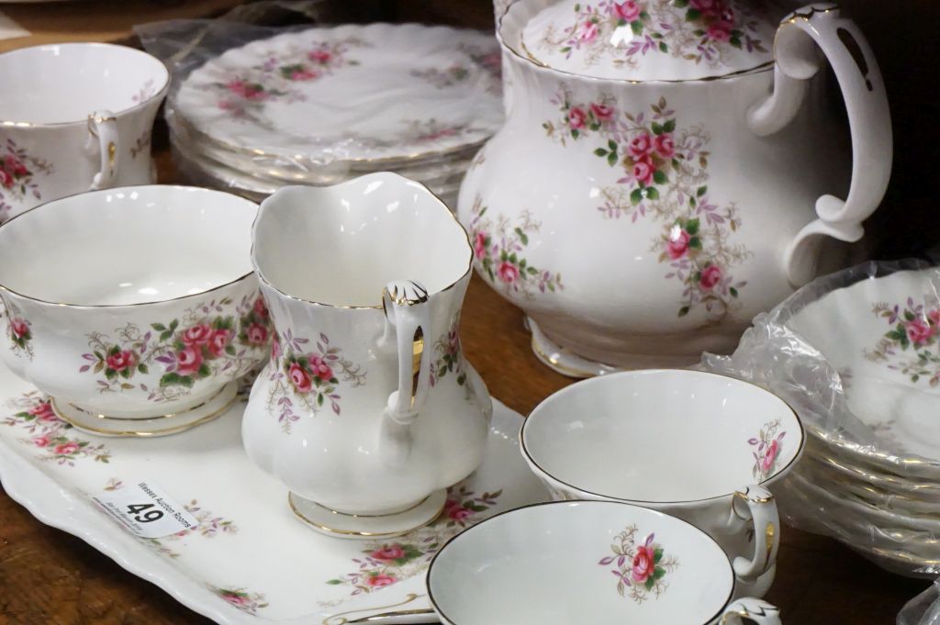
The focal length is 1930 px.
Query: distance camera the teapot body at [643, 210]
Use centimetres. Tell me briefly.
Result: About 65.1 cm from the camera.
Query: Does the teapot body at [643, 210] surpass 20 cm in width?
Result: No.
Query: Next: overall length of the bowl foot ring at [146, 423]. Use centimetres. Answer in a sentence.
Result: I'd put the bowl foot ring at [146, 423] at 6.2 cm.
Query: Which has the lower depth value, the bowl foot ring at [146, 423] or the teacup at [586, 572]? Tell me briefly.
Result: The teacup, it seems.
